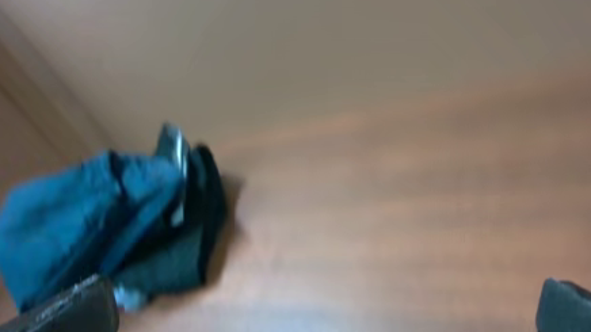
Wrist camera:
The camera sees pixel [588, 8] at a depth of 49.3 cm.
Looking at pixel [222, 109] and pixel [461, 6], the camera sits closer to pixel [461, 6].
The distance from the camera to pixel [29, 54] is 97.9 cm.
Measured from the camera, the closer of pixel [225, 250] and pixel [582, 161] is pixel [582, 161].
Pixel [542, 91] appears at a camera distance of 53.9 cm.
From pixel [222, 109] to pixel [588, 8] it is 63.7 cm.
